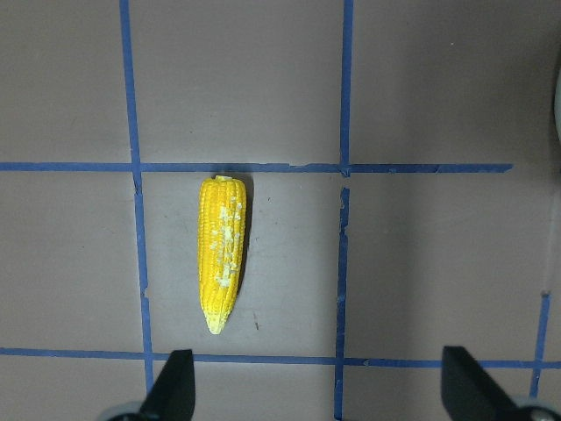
> Should the end effector go left or right so it's aligned with the corn @ (223, 193)?
left
> Measure how far the corn @ (223, 193) sits above or below the gripper's centerline in the wrist view. Report lengths in millimetres. A rough figure will do.
up by 48 mm
> Along the tool's pointing axis, how far past the tip is the corn @ (223, 193) (millimetres)? A rough figure will do.
274 mm
